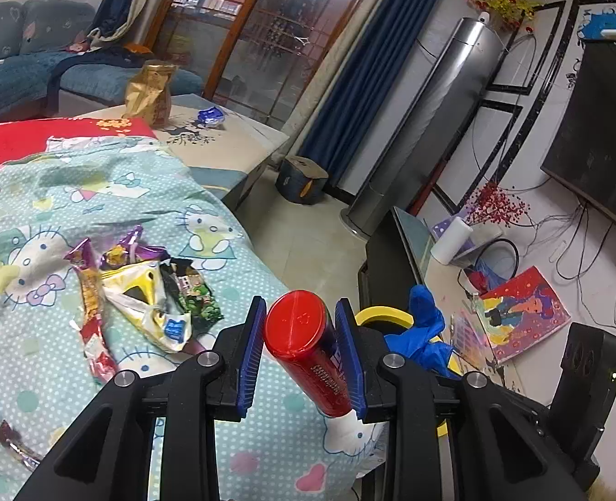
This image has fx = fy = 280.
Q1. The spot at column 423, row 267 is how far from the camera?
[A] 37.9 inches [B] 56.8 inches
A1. A

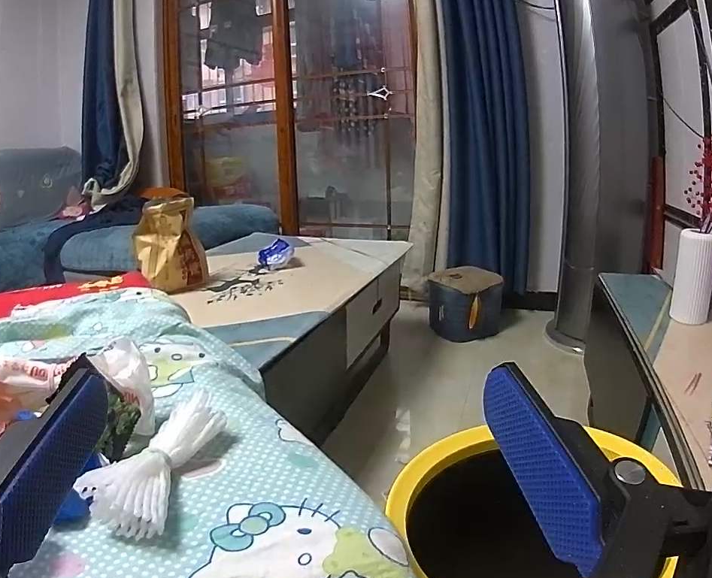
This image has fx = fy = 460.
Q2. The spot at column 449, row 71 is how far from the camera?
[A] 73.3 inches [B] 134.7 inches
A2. A

